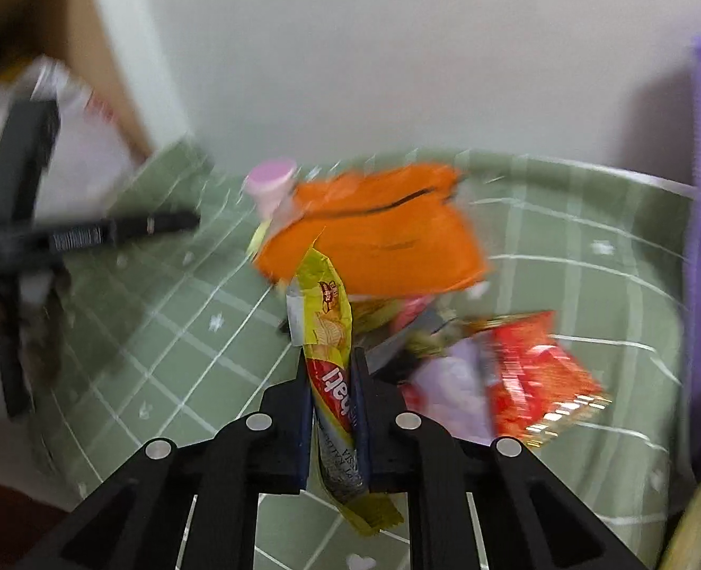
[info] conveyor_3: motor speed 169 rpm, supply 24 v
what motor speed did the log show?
the motor speed was 169 rpm.
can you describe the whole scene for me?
a black two-fingered gripper holds a yellow and red wrapper over a green cloth with white lines and little stars. behind it are a crumpled orange packet, a shiny red wrapper, some other bits of packaging and a small pink and white item. there's a pale wall at the back, with a black device and a whitish plastic bag off to the left.
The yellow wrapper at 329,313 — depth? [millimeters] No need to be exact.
115
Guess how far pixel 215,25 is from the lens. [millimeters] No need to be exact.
247
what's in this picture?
a black gripper is holding a crumpled yellow and red wrapper above a green checked cloth with more wrappers lying on it.
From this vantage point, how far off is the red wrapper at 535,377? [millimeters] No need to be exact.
154
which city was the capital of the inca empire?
cusco
